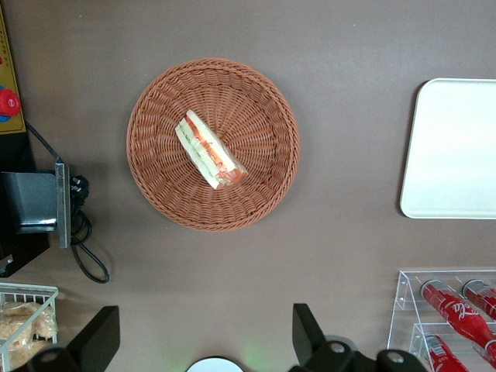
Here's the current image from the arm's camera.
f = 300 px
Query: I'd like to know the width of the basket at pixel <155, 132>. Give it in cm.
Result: 29.0 cm
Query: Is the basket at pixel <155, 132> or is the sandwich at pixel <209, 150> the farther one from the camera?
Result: The basket
